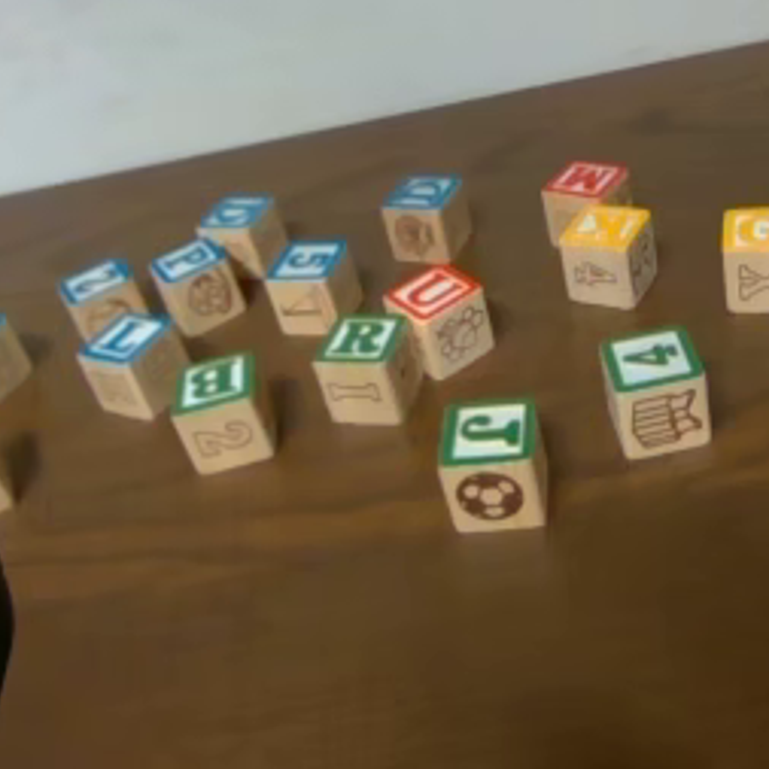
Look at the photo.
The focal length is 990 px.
Width across the pale block at [366, 369], please. I need it in millimeters. Digits only. -> 41
What's the distance to the pale block at [366, 369] from the camera position? I need it in millimeters. Digits only. -> 362
